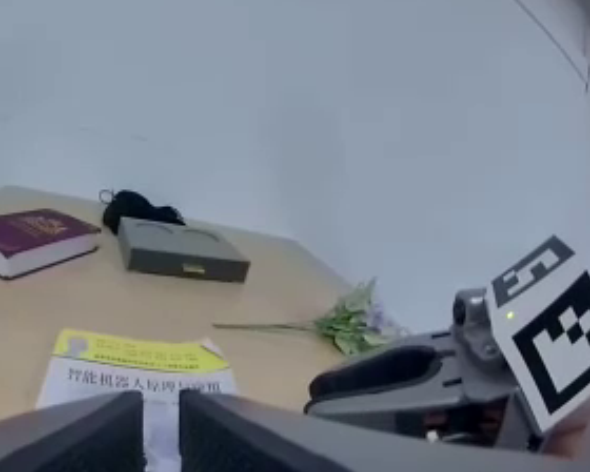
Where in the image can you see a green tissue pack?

I don't see the green tissue pack anywhere in the frame.

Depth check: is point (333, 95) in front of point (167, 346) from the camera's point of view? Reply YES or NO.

NO

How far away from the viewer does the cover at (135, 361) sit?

roughly 27.7 centimetres

